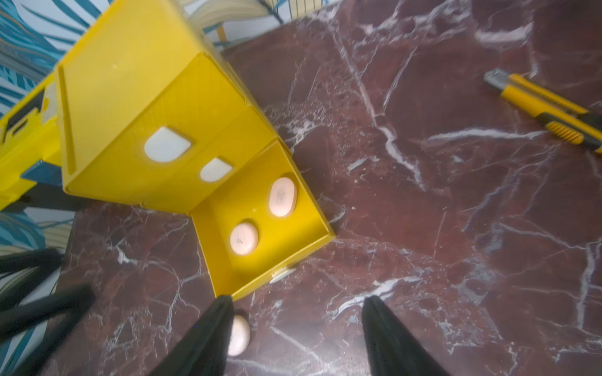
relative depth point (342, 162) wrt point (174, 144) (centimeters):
12.6
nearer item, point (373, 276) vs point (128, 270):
point (373, 276)
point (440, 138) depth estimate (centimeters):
30.8
